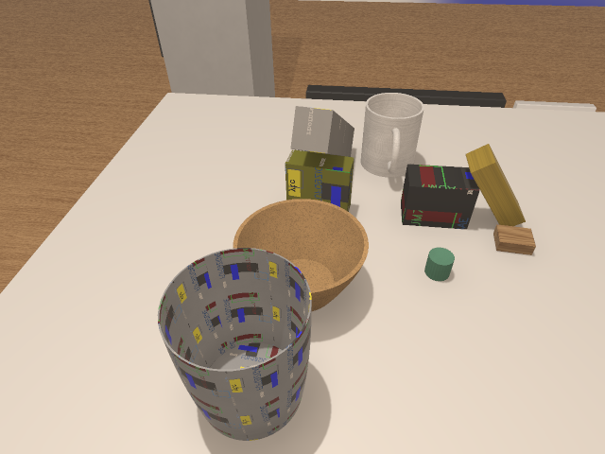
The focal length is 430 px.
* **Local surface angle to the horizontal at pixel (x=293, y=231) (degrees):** 66
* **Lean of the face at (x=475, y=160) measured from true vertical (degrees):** 55
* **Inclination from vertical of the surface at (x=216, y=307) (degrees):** 3
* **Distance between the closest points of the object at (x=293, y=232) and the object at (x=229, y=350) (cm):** 0.9
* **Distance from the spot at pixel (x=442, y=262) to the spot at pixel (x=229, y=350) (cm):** 25.2
